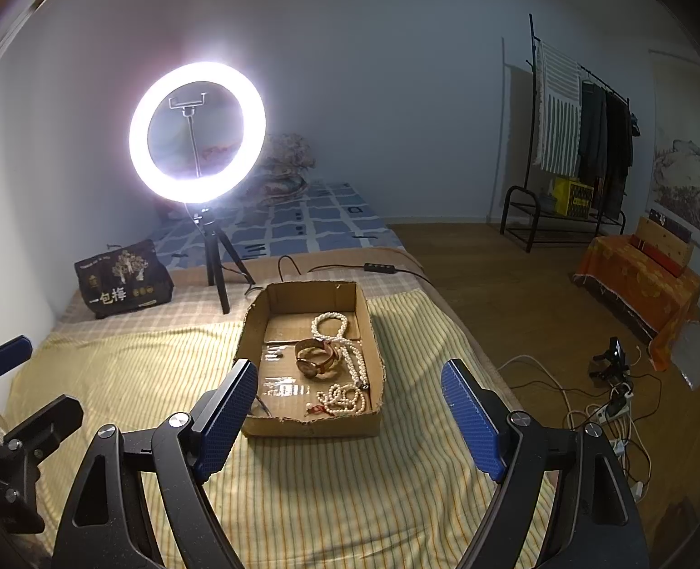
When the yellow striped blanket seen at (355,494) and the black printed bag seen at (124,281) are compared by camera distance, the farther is the black printed bag.
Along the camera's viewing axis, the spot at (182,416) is 7.1 centimeters out.
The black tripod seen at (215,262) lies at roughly 49.7 centimeters from the camera.
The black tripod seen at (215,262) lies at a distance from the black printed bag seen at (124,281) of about 24.1 centimeters.
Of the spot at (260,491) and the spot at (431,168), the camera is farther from the spot at (431,168).
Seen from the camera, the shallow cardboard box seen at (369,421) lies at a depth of 26.8 centimeters.
